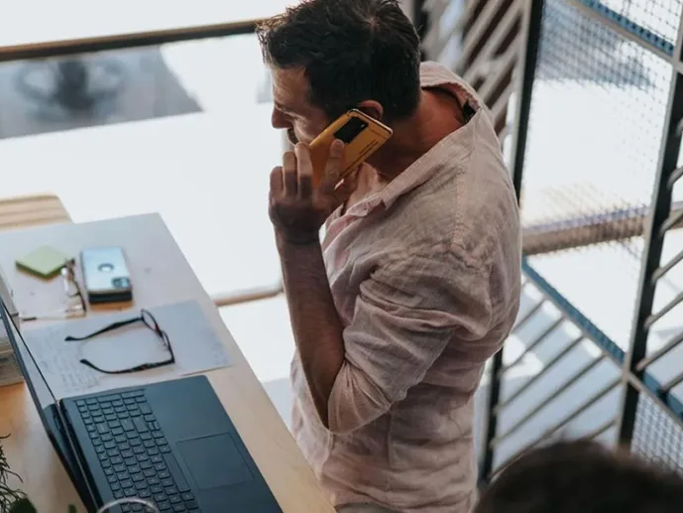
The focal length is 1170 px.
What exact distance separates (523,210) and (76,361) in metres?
1.15

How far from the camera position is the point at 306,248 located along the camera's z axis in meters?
1.65

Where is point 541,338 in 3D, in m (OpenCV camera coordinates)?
(0.46, 0.19, 2.72)

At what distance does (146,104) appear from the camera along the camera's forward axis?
3388 mm

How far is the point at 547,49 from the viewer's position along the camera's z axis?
93.4 inches

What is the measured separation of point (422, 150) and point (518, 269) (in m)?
0.22

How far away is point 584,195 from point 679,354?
0.92 m

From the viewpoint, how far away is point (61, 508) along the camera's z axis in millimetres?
1511

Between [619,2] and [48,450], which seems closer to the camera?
[48,450]

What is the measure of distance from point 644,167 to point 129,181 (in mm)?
1735

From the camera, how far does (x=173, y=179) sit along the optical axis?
348 cm

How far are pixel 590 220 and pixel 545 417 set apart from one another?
802 millimetres

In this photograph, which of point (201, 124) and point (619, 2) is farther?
point (201, 124)

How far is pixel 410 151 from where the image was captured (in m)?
1.66

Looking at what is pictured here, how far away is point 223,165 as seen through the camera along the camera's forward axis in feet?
11.6

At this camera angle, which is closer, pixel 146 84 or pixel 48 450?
pixel 48 450

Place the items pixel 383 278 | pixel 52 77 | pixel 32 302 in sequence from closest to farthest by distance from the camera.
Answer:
pixel 383 278, pixel 32 302, pixel 52 77

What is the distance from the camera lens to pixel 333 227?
177 centimetres

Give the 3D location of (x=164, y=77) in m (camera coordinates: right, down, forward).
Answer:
(-0.51, -0.51, 3.34)

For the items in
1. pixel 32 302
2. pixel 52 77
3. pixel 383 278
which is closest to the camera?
pixel 383 278

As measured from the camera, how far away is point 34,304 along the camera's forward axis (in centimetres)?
194

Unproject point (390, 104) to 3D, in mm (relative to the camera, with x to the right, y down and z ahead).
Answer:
(67, -209, 1609)

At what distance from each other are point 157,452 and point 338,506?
336mm
